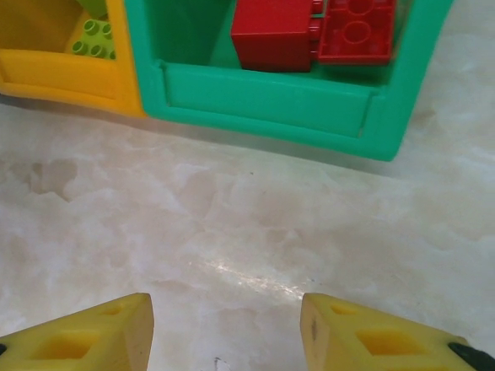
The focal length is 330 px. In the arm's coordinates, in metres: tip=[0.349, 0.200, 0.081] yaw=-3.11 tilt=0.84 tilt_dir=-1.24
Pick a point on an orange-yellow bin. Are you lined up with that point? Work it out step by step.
Orange-yellow bin: at (49, 67)
Spot straight below the gripper: (272, 306)
Offset right in the image ≈ -0.112 m
Offset up in the image ≈ 0.129 m
Image right, in the arm's axes = (cos(yaw), sin(yaw)) = (cos(-3.11), sin(-3.11)) = (-1.000, -0.032)
Image up, in the arm's axes = (-sin(yaw), cos(yaw)) = (0.032, -1.000)
Move = offset right × image right + offset up × image up = -0.112 × (-1.000, -0.032) + 0.129 × (0.032, -1.000) = (0.116, -0.125) m
Target = tip + move = (0.349, 0.200) + (0.116, -0.125) = (0.465, 0.075) m
Distance to move = √(0.116² + (-0.125)²) = 0.171 m
Lined up (within 0.02 m)? 0.171 ≥ 0.02, so no
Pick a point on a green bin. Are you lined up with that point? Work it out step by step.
Green bin: at (266, 101)
Spot straight below the gripper: (272, 306)
Offset right in the image ≈ 0.010 m
Offset up in the image ≈ 0.084 m
Image right, in the arm's axes = (cos(yaw), sin(yaw)) = (cos(-3.11), sin(-3.11)) = (-1.000, -0.032)
Image up, in the arm's axes = (-sin(yaw), cos(yaw)) = (0.032, -1.000)
Move = offset right × image right + offset up × image up = 0.010 × (-1.000, -0.032) + 0.084 × (0.032, -1.000) = (-0.007, -0.084) m
Target = tip + move = (0.349, 0.200) + (-0.007, -0.084) = (0.342, 0.116) m
Distance to move = √((-0.007)² + (-0.084)²) = 0.084 m
Lined up (within 0.02 m)? 0.084 ≥ 0.02, so no
